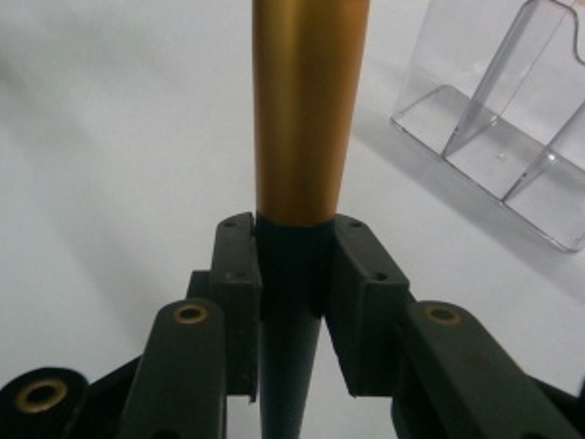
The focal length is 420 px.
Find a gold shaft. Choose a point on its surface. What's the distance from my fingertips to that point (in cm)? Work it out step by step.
Where the fingertips would meet: at (282, 255), depth ≈ 11.2 cm
Gold shaft: at (308, 31), depth ≈ 6.5 cm
Ahead = object depth - fingertip depth = 6.5 - 11.2 = -4.7 cm
Right of the fingertips ≈ 0.0 cm
Down from the fingertips ≈ -3.7 cm
Distance = sqrt(ahead^2 + right^2 + down^2) = sqrt((-4.7)^2 + 0.0^2 + (-3.7)^2) = 6.0 cm
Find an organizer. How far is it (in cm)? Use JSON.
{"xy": [526, 103], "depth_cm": 18.8}
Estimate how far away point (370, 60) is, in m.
0.300
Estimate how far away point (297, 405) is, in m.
0.119
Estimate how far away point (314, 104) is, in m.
0.072
